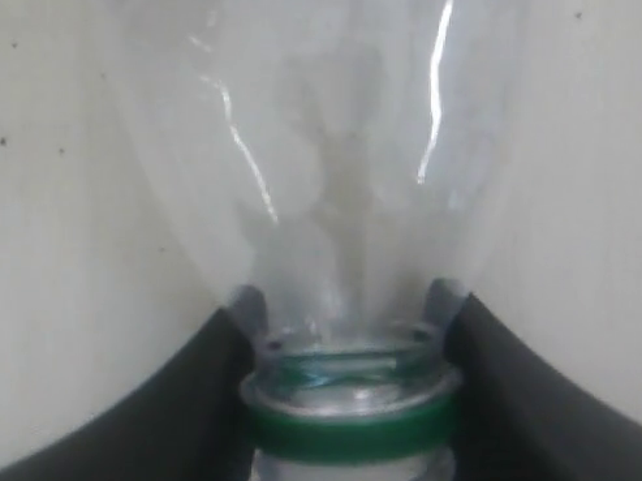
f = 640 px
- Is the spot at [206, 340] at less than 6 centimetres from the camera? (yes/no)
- No.
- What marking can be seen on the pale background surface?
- Small dark specks
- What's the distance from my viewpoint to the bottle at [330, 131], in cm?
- The depth is 14 centimetres.
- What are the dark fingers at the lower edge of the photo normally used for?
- They are normally used for grasping and holding objects.
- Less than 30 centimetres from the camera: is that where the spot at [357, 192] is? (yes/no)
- Yes.
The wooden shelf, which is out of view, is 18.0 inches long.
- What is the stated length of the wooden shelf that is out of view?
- The stated length of the wooden shelf is 18.0 inches.
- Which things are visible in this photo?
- A clear bottle-like object with a green band, two dark gripper fingers and a pale speckled surface are visible.
